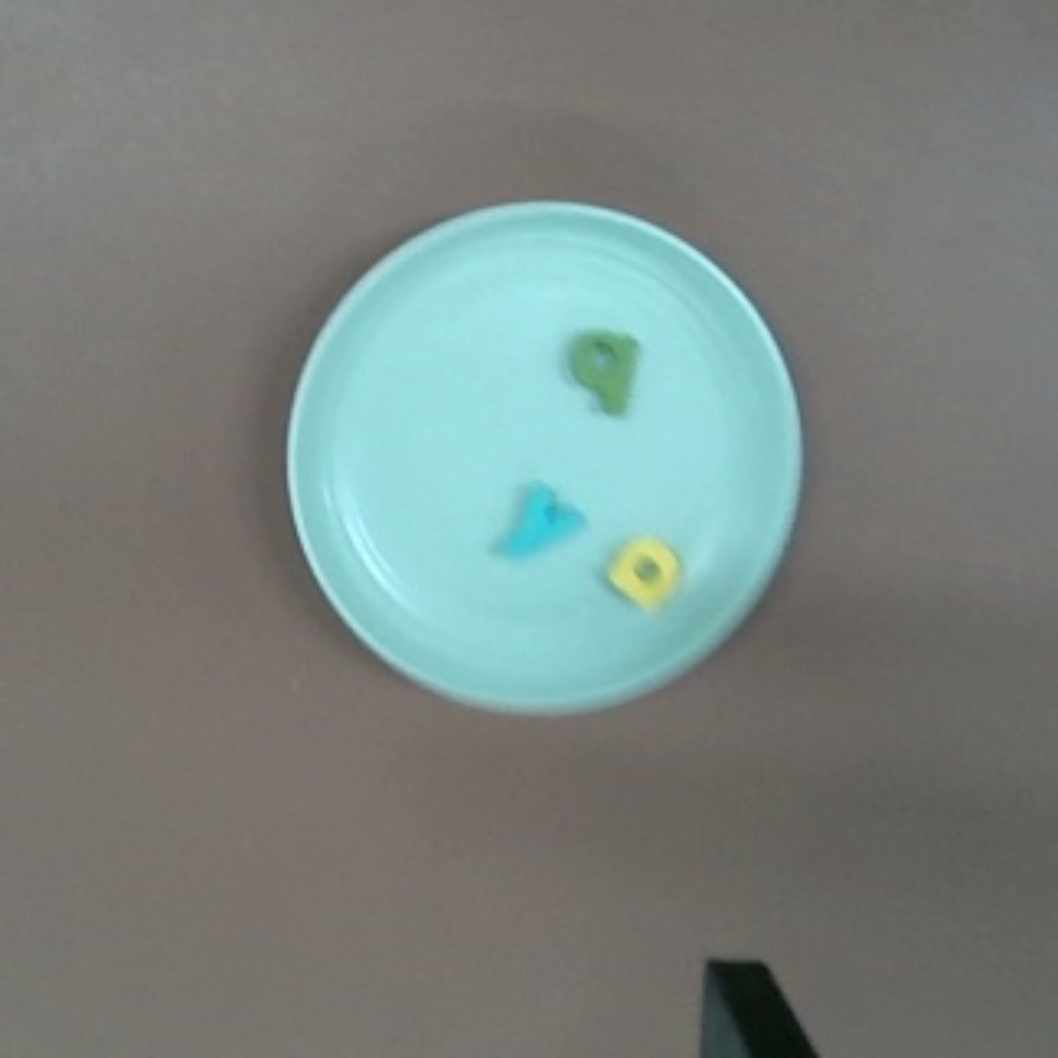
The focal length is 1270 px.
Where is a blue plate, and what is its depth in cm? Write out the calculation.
Location: (442, 406)
Edge pixels: (288, 457), (798, 457)
Size in the image = 798 - 288 = 510 px
Physical size ~ 19.9 cm
Depth = focal length * physical size / size in the image = 1270 * 19.9 / 510 = 49.6 cm
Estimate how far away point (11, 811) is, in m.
0.548
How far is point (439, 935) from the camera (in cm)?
55.9
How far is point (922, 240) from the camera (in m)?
0.500
